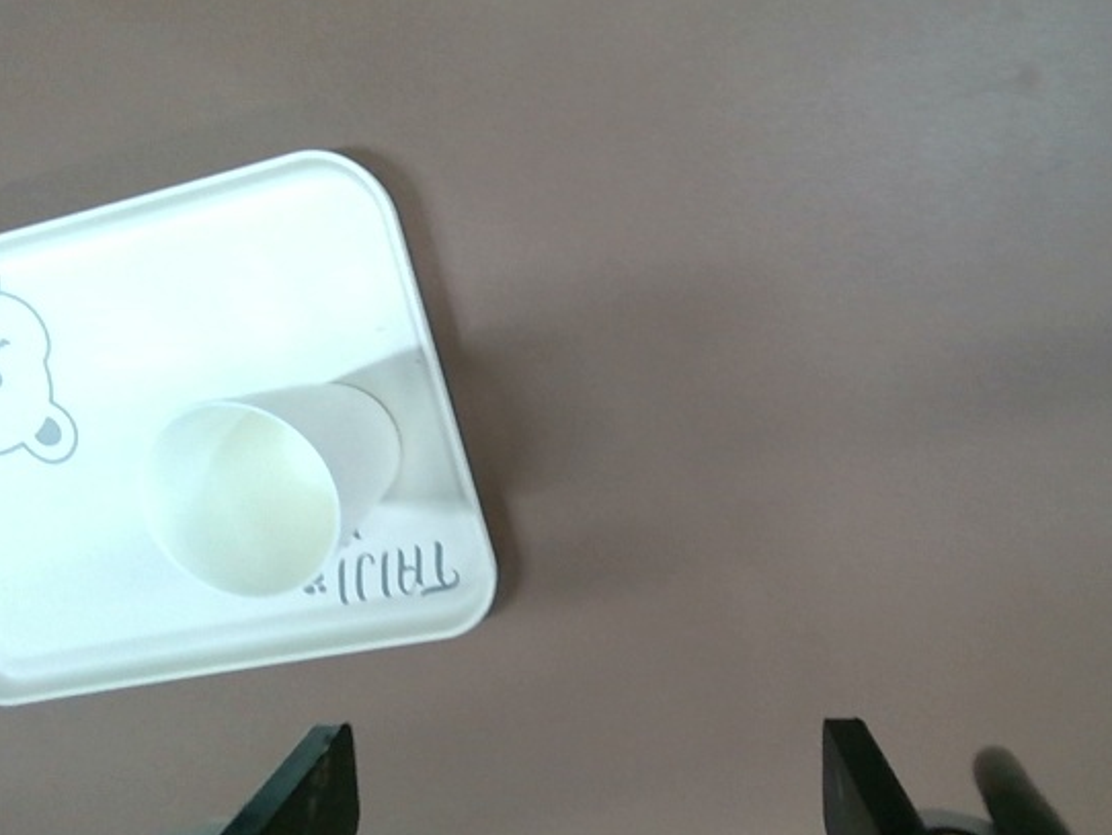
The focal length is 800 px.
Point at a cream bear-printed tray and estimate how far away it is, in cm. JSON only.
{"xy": [255, 277], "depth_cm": 34.3}
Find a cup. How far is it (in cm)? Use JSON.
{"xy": [259, 483], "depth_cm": 33.8}
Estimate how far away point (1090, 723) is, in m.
0.357
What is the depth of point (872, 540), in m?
0.346
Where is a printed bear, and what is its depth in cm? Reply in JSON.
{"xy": [17, 411], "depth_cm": 37.4}
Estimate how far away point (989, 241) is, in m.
0.310
